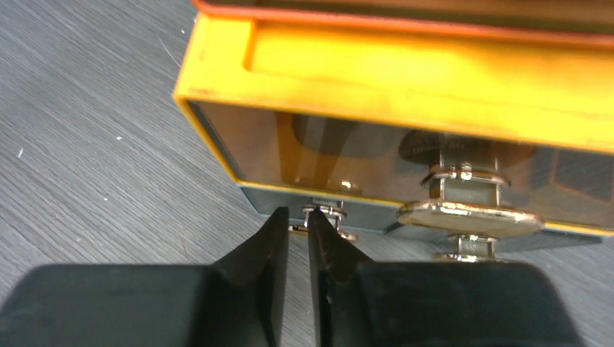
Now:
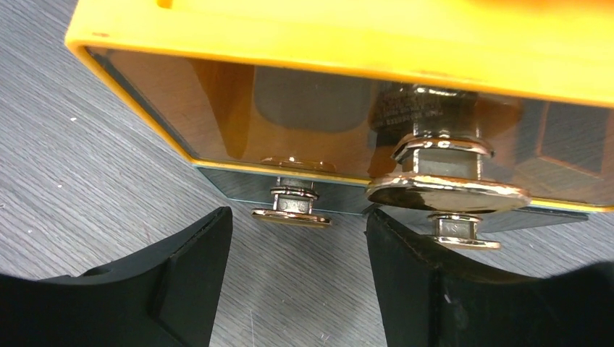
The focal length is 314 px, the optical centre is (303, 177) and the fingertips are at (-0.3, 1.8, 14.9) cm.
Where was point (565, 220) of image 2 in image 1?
[581, 242]
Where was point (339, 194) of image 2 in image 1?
[364, 213]
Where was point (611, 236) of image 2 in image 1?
out of view
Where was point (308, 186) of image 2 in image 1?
[337, 206]
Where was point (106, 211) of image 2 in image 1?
[147, 223]
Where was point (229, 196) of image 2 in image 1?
[260, 212]
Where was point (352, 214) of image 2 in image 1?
[374, 231]
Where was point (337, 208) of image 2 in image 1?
[361, 225]
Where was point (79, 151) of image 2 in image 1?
[123, 167]
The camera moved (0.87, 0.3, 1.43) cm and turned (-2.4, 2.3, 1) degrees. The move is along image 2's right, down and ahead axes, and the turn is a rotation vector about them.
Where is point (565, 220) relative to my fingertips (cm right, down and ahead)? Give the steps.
Match in image 1: (581, 242)
Lens distortion: small
With the camera's turn undone = (581, 242) rotated by (2.4, -2.3, -1) degrees = (558, 222)
Shift in x = 558 − 565 = -7 px, too small to triangulate
Depth ≈ 13.3 cm
Right of the camera ≈ 11.3 cm
Down from the camera ≈ 1.9 cm
Offset = (right, down, depth) − fingertips = (11.3, 1.9, 13.3) − (-0.3, 1.8, 14.9) = (11.6, 0.1, -1.6) cm
Between the fingers? no
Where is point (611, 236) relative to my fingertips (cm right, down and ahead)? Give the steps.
Match in image 1: out of view, so can't triangulate
Depth ≈ 19.7 cm
Right of the camera ≈ 19.6 cm
Down from the camera ≈ 3.8 cm
Offset = (right, down, depth) − fingertips = (19.6, 3.8, 19.7) − (-0.3, 1.8, 14.9) = (19.9, 2.0, 4.8) cm
Between the fingers? no
